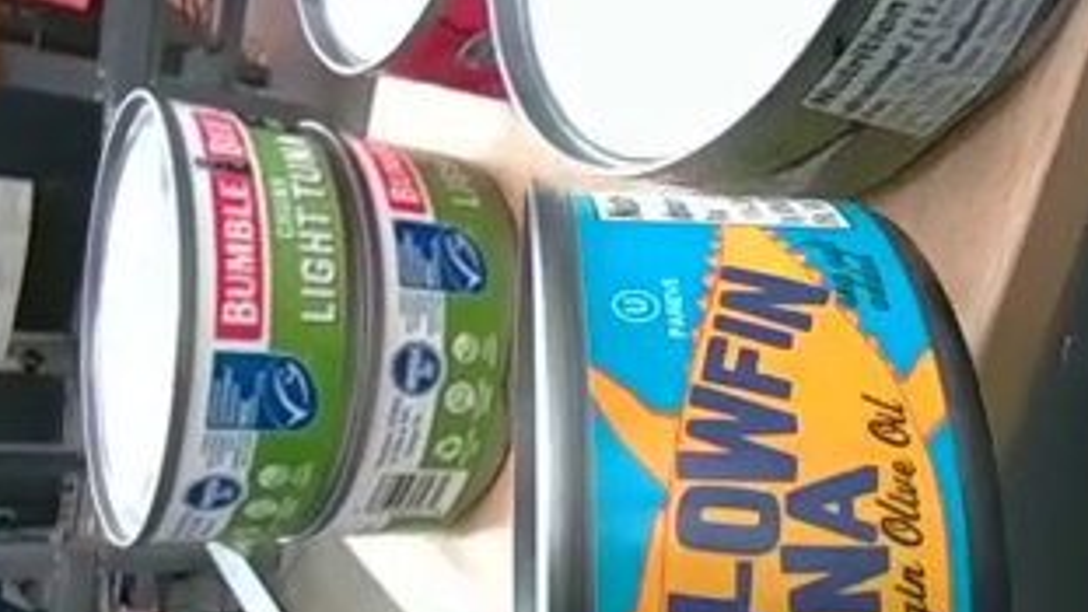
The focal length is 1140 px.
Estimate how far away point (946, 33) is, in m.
0.12
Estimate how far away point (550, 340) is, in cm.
8.3
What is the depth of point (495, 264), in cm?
21.8
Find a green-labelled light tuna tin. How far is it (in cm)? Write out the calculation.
Pixel: (306, 319)
Edge pixels: (225, 113), (225, 540)
Span in pixels = 540 - 113 = 427 px
Real span ≈ 7.7 cm
Depth = focal length · real span / span in pixels = 1140 · 7.7 / 427 = 20.6 cm
